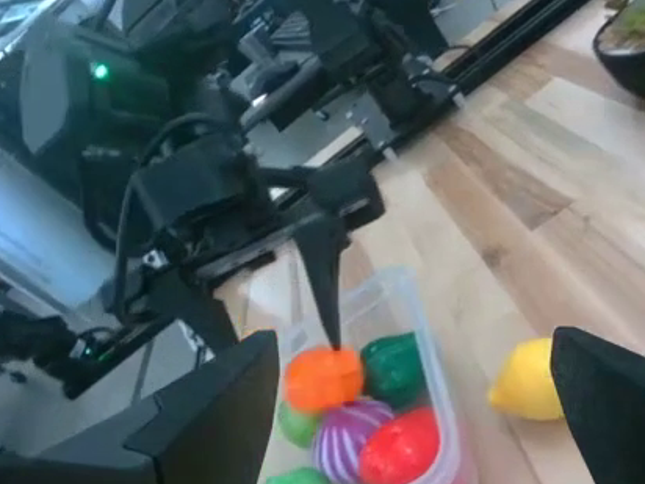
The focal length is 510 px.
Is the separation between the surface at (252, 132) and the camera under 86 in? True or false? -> true
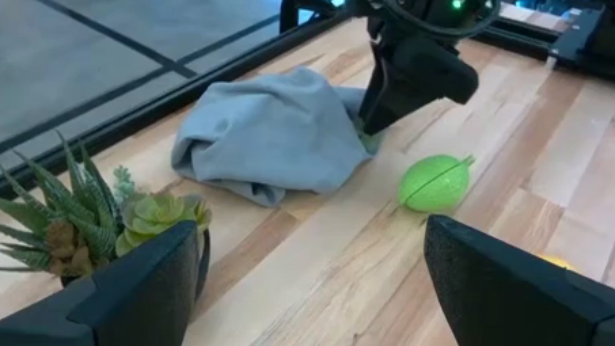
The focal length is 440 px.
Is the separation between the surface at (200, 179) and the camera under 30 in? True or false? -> true
